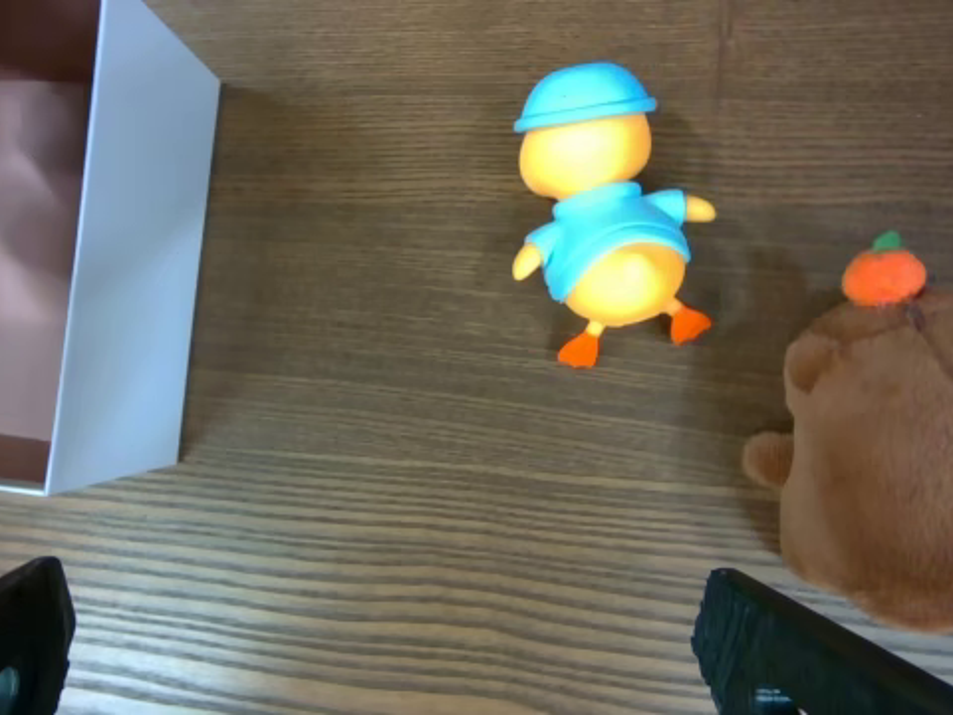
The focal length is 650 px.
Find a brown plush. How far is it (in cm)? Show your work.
Pixel: (902, 467)
Opposite edges: (889, 306), (889, 622)
Size in the image = 622 - 306 = 316 px
Actual size ~ 10.2 cm
Distance = focal length * actual size / size in the image = 650 * 10.2 / 316 = 21.0 cm
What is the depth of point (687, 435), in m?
0.271
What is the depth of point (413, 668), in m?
0.287
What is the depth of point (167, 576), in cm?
31.1
